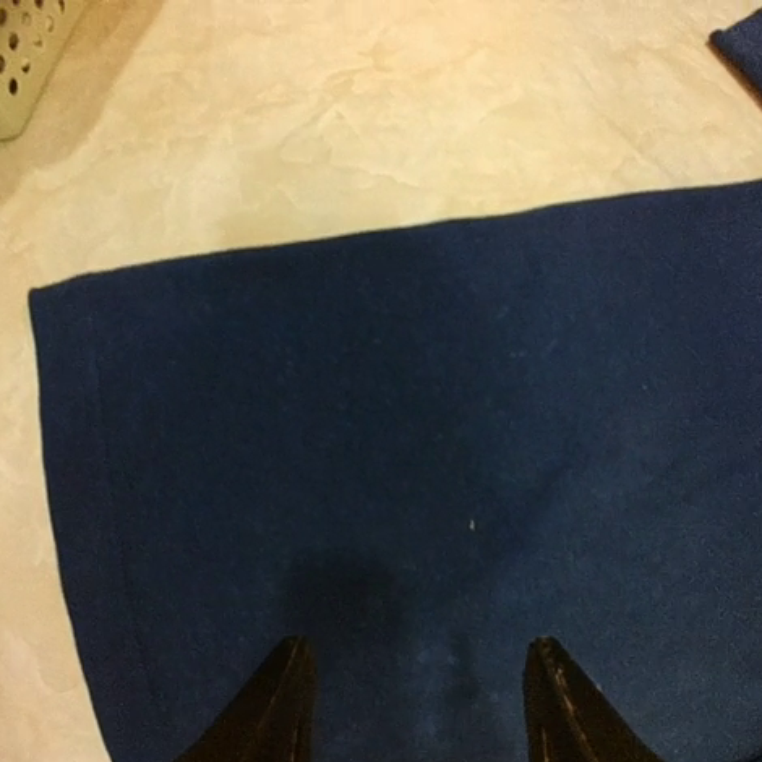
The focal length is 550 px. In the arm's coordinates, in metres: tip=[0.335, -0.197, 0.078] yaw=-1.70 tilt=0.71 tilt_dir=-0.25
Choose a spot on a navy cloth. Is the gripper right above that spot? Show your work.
Navy cloth: at (423, 449)
Spot straight below the gripper: (396, 612)
Gap right in the picture ≈ 0.008 m
Gap up in the picture ≈ 0.052 m
Picture right, in the arm's axes = (cos(yaw), sin(yaw)) = (cos(-1.70), sin(-1.70)) = (-0.129, -0.992)
Picture up, in the arm's axes = (-sin(yaw), cos(yaw)) = (0.992, -0.129)
Move = gap right · picture right + gap up · picture up = 0.008 · (-0.129, -0.992) + 0.052 · (0.992, -0.129) = (0.051, -0.015) m
Target = tip + move = (0.335, -0.197) + (0.051, -0.015) = (0.386, -0.212) m
Length of the move = √(0.051² + (-0.015)²) = 0.053 m
Lined up (within 0.02 m)? 0.053 ≥ 0.02, so no
